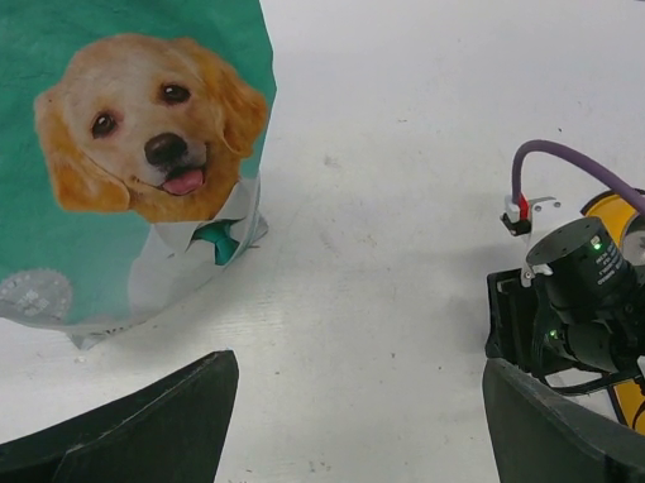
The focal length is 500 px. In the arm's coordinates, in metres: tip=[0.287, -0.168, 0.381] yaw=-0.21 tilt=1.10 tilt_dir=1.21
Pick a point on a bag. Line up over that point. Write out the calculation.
Bag: pixel (122, 113)
Going straight down, the gripper lands at: (268, 394)
Gap right in the picture ≈ -0.096 m
Gap up in the picture ≈ 0.124 m
Picture right, in the arm's axes = (cos(yaw), sin(yaw)) = (cos(-0.21), sin(-0.21)) = (0.978, -0.208)
Picture up, in the arm's axes = (-sin(yaw), cos(yaw)) = (0.208, 0.978)
Move = gap right · picture right + gap up · picture up = -0.096 · (0.978, -0.208) + 0.124 · (0.208, 0.978) = (-0.068, 0.141) m
Goal = tip + move = (0.287, -0.168) + (-0.068, 0.141) = (0.219, -0.027) m
Distance to move = √((-0.068)² + 0.141²) = 0.157 m
Already lined up (within 0.02 m)? 0.157 ≥ 0.02, so no
